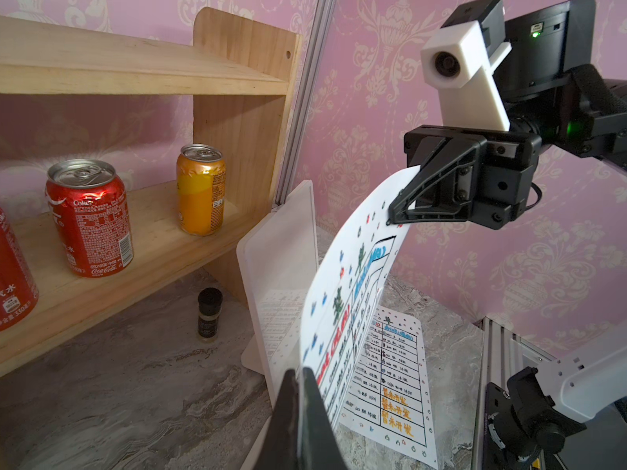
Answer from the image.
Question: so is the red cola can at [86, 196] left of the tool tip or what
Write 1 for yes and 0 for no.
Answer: 1

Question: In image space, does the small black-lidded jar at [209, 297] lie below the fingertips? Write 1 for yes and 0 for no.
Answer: 0.

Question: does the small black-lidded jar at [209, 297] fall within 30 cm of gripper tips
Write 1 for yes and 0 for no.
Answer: 0

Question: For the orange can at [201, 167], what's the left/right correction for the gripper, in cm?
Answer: Something like 12.5 cm to the left.

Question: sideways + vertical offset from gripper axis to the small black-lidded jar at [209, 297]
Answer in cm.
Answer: Shift 15.5 cm to the left and 21.4 cm down.

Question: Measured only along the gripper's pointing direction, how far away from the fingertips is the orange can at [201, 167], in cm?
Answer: I'd say 27.5 cm.

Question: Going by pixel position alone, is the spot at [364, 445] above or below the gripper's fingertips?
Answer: The spot at [364, 445] appears below the gripper's fingertips in the picture.

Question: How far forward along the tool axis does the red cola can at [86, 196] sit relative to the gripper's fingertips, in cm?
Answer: Looks like 17.3 cm.

